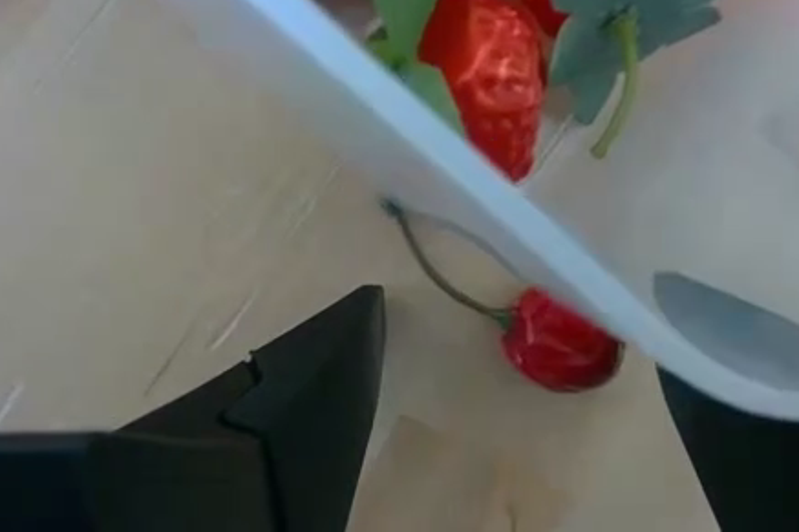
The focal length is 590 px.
Question: how far left right up down to get on the dark red cherry
Answer: 0.7 centimeters right and 0.4 centimeters down to line up with the dark red cherry.

